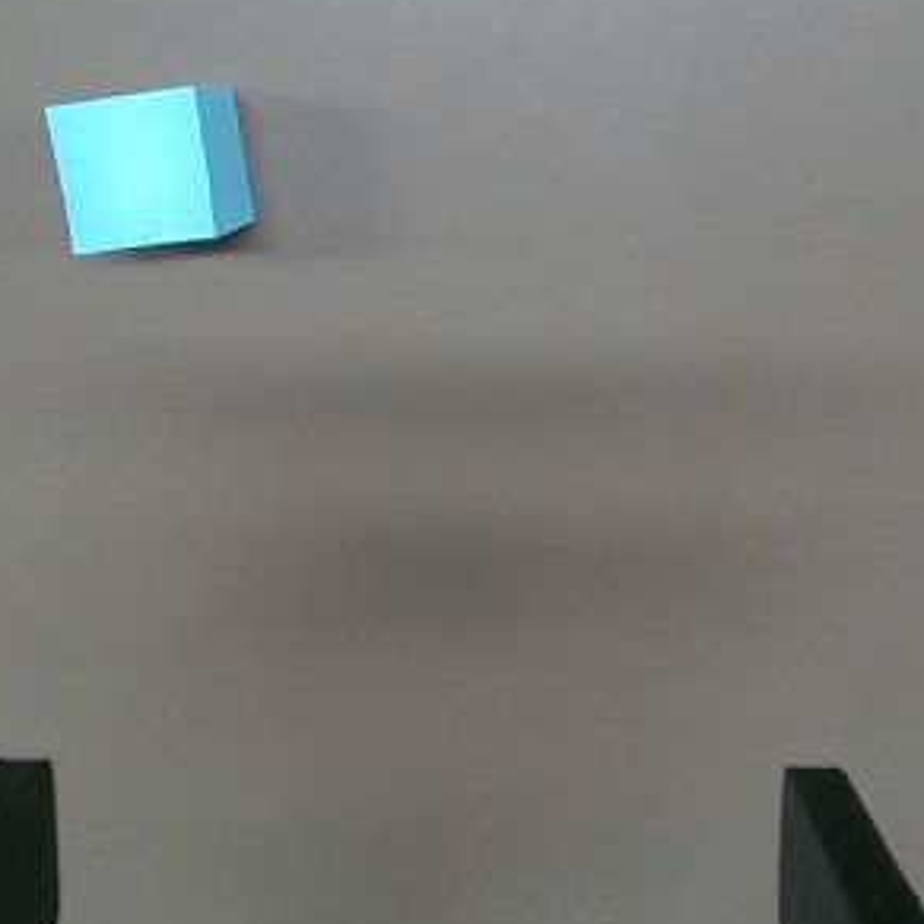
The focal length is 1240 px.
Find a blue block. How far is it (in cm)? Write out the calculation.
Pixel: (150, 166)
Edges: (62, 182), (241, 156)
Size in the image = √((241 - 62)² + (182 - 156)²) = 181 px
Actual size ≈ 7.2 cm
Distance from the camera = focal length × actual size / size in the image = 1240 × 7.2 / 181 = 49.3 cm
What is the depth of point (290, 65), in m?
0.526
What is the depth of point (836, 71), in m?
0.519
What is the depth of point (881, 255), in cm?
53.5
